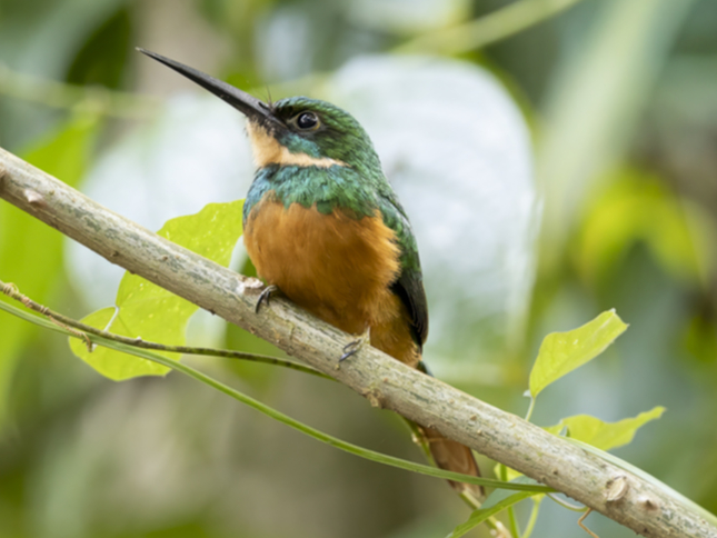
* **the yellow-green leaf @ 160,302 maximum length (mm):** 65
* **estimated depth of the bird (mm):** 464
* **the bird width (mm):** 55
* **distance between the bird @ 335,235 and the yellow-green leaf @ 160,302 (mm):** 80
